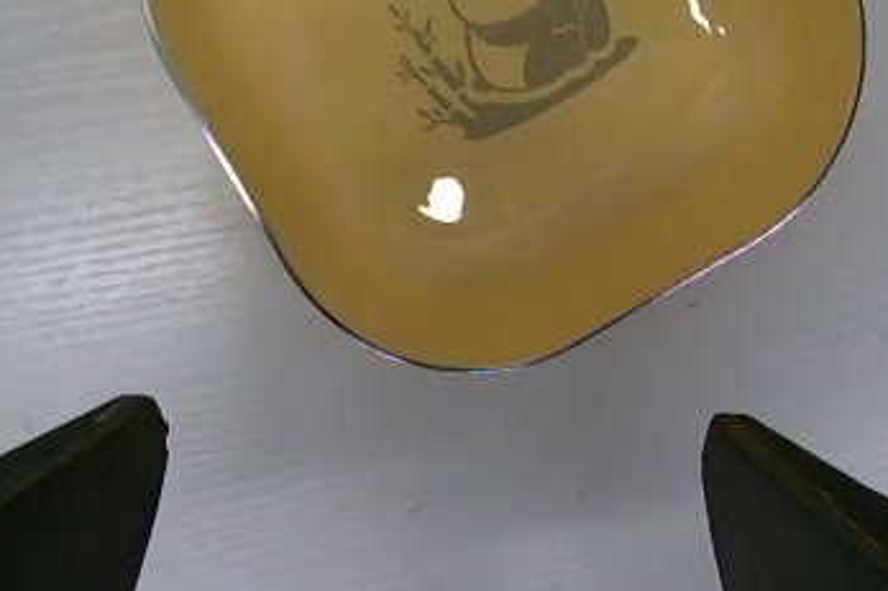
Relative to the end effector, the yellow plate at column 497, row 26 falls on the right.
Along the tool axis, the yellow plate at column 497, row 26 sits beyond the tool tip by 13.3 centimeters.
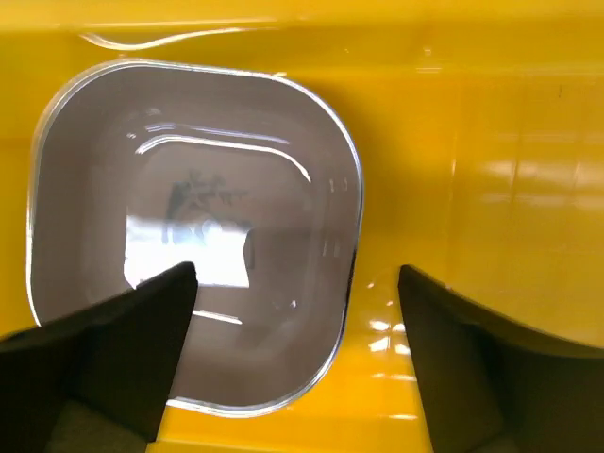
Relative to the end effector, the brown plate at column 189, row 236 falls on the left.
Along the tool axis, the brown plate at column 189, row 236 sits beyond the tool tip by 3.9 centimeters.
